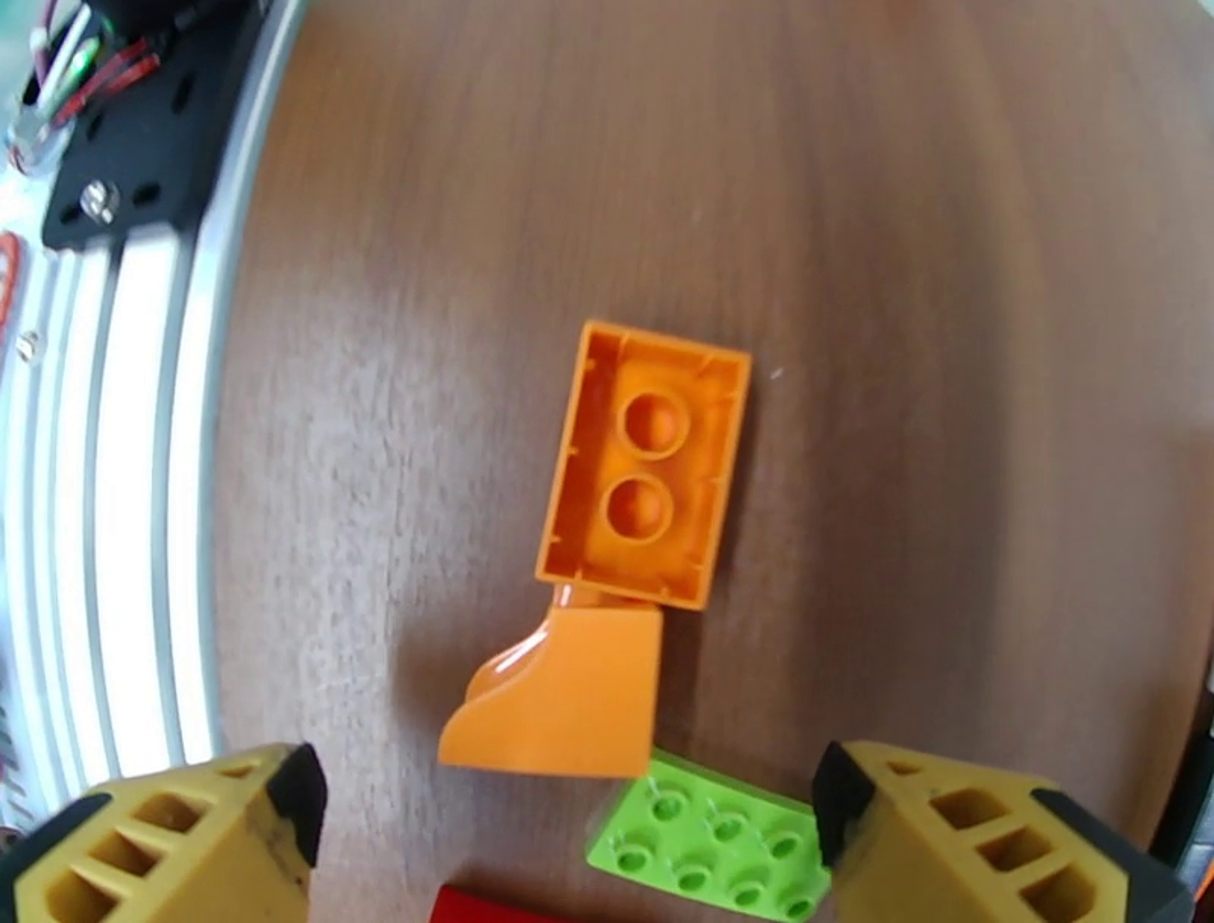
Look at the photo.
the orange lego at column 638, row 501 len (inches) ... 2
